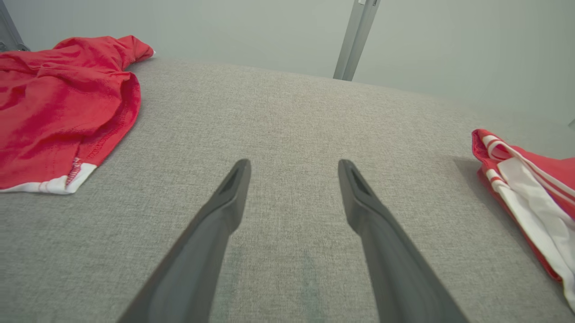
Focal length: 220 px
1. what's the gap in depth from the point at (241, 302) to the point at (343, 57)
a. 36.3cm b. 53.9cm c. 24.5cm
b.
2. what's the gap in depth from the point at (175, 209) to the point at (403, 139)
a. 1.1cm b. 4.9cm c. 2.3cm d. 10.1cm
d.
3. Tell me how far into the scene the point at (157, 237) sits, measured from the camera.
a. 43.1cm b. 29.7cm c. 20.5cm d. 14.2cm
d.
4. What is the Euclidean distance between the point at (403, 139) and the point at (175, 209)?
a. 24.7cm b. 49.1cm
a.
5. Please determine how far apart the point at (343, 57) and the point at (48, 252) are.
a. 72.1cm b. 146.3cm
a.
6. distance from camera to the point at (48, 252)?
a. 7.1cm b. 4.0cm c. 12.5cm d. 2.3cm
c.
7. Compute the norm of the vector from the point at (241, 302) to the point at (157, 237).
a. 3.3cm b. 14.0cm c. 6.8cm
c.
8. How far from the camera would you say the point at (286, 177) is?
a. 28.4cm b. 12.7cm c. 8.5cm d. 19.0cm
d.
